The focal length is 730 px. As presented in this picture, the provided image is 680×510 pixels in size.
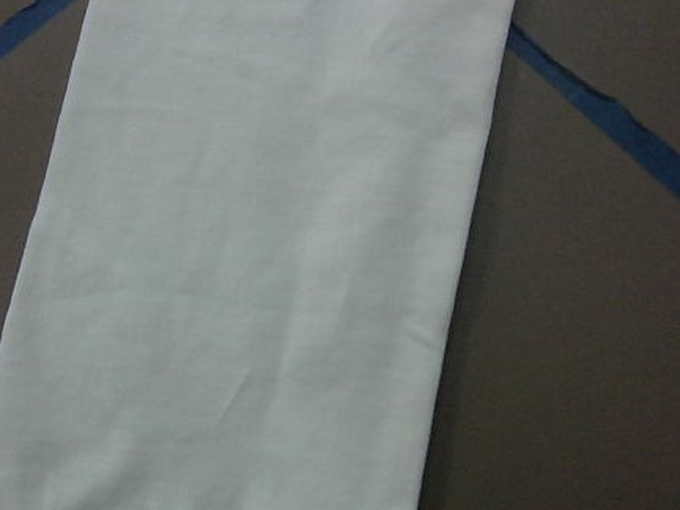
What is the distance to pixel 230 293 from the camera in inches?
7.88

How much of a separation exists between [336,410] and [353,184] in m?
0.063

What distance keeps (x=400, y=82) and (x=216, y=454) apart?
117 mm

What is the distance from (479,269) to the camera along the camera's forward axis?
20.4 centimetres

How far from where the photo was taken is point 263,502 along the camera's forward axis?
0.600 ft

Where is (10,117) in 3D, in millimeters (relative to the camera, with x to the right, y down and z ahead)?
(-102, -43, 223)

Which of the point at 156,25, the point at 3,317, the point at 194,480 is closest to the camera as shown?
the point at 194,480

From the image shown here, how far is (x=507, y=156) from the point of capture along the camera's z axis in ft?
0.699

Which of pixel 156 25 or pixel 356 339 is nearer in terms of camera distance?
pixel 356 339

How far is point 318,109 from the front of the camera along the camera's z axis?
0.710 ft

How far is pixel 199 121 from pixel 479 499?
0.131 meters

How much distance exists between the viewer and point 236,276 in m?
0.202

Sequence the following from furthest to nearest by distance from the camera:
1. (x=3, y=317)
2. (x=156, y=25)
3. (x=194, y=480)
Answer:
(x=156, y=25) → (x=3, y=317) → (x=194, y=480)

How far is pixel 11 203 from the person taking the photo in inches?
8.46

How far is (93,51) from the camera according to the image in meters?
0.226

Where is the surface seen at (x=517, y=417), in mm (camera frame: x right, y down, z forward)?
(46, 42, 193)

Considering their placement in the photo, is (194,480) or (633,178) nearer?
(194,480)

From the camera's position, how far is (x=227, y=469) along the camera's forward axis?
0.185 m

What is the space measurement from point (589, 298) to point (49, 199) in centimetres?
15.5

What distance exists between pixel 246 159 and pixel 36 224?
65 millimetres

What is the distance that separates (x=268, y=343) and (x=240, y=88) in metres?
0.078

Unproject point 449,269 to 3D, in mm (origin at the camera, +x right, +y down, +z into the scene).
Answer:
(29, 4, 201)
